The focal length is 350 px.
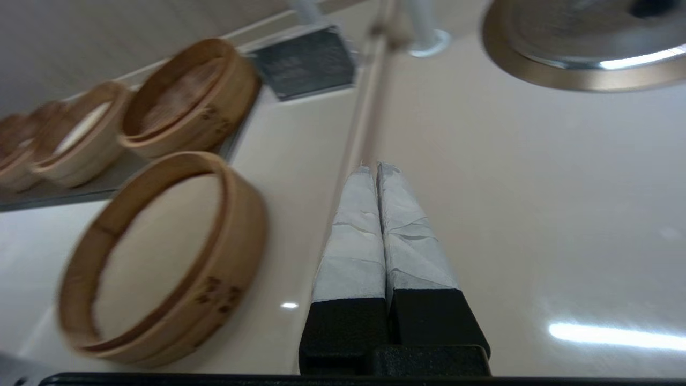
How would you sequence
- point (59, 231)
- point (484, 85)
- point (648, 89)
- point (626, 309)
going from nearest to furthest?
point (626, 309)
point (648, 89)
point (484, 85)
point (59, 231)

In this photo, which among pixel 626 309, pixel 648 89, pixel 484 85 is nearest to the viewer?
pixel 626 309

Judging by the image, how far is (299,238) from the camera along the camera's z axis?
40.4 centimetres

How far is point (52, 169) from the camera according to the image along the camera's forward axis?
2.181 feet

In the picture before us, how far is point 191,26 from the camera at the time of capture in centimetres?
77.3

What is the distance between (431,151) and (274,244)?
213mm

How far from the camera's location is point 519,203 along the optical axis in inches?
12.82

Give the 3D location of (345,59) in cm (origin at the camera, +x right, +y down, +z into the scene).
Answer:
(0.4, -19.6, 48.9)

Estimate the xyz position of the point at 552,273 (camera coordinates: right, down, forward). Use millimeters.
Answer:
(170, 61, 279)

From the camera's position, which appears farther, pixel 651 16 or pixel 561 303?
pixel 651 16

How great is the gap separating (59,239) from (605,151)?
813 millimetres

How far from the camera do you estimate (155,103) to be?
25.94 inches

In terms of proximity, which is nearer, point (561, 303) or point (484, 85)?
point (561, 303)

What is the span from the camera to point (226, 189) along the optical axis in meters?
0.395

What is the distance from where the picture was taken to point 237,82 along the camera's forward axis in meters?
0.566

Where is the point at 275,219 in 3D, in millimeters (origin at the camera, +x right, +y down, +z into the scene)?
(-85, 26, 439)

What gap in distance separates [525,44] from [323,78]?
0.889 ft

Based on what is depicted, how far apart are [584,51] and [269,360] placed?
458 mm

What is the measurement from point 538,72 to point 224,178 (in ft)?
1.242

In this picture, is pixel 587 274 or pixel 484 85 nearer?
pixel 587 274

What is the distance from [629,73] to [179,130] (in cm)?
56.8

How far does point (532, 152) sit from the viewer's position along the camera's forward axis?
347 mm

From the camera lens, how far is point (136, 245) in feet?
1.577
